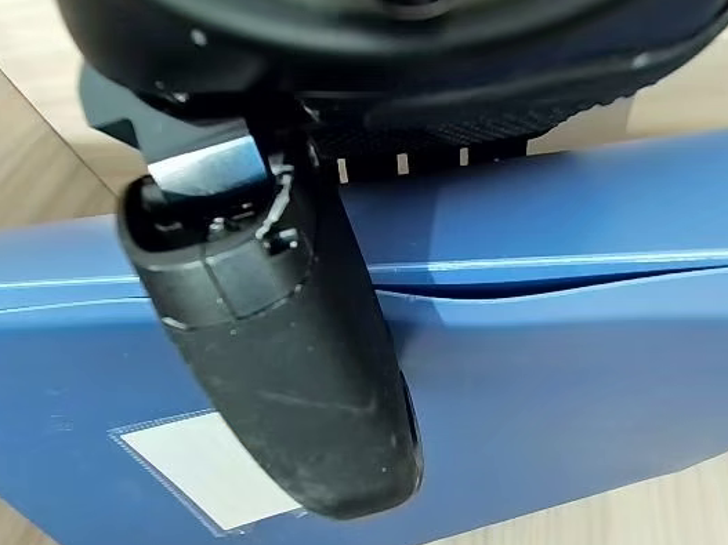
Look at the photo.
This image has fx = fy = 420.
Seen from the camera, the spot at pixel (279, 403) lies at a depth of 70 mm.
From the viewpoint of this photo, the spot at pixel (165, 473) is 143 mm away.
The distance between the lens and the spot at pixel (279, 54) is 47 mm.
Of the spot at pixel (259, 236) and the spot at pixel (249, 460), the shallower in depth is the spot at pixel (259, 236).
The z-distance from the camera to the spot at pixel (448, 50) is 46 mm.
